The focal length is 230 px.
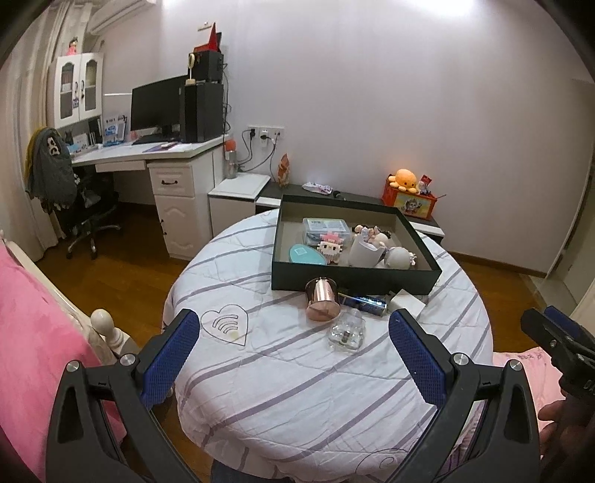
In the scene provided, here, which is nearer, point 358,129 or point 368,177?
point 358,129

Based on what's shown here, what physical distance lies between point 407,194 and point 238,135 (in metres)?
1.18

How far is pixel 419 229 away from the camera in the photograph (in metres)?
1.21

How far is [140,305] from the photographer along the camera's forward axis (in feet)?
3.47

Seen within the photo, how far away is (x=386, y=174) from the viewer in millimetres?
1432

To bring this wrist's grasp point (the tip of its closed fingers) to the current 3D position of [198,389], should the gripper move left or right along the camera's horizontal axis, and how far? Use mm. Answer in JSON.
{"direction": "left", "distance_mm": 106}

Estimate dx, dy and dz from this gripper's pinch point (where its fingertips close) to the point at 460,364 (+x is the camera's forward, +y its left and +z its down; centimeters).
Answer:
(-7.3, -6.1, 0.9)

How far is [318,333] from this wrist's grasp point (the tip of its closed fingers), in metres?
0.17

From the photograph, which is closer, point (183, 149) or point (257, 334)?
point (257, 334)

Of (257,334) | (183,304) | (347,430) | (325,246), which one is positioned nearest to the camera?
(347,430)

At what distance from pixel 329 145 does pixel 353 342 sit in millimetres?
1374

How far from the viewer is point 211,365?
22.8cm

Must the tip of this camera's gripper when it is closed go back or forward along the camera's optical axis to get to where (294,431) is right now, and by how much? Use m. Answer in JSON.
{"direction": "forward", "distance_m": 0.043}

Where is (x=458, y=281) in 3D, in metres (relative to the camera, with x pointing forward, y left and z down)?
(0.377, -0.341, 0.076)

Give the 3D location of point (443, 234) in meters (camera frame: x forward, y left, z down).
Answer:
(1.198, -0.937, -0.063)

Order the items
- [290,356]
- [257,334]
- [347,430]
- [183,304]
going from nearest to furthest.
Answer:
[347,430] → [290,356] → [257,334] → [183,304]

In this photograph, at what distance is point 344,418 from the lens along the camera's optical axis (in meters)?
0.19

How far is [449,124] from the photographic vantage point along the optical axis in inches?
44.61

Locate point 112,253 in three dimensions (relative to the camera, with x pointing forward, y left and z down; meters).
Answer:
(1.356, 1.380, 0.065)

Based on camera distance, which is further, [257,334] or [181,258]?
[181,258]

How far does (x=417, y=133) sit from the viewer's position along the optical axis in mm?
1232

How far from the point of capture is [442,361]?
0.06m

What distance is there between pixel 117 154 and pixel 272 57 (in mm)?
1168

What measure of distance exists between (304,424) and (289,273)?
0.659ft

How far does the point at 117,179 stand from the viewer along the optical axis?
1.74m

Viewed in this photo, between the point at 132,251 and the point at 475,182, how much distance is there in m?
2.66

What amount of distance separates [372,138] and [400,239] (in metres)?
1.11
